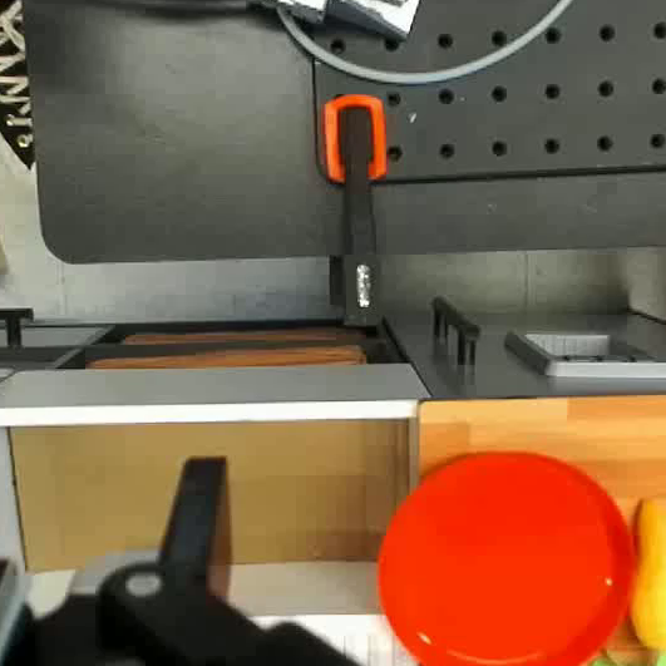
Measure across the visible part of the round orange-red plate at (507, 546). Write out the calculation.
True span ≈ 18.5 cm
Edges: (379, 569), (632, 569)
Span in the image = 632 - 379 = 253 px
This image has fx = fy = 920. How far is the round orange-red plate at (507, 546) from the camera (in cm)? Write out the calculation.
Depth = focal length × true span / span in the image = 920 × 18.5 / 253 = 67.3 cm
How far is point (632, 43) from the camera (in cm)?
45.9
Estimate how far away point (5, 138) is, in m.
1.161
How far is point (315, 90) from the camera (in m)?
0.472
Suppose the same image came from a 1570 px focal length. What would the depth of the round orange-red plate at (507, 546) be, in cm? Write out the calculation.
Depth = focal length × true span / span in the image = 1570 × 18.5 / 253 = 114.8 cm
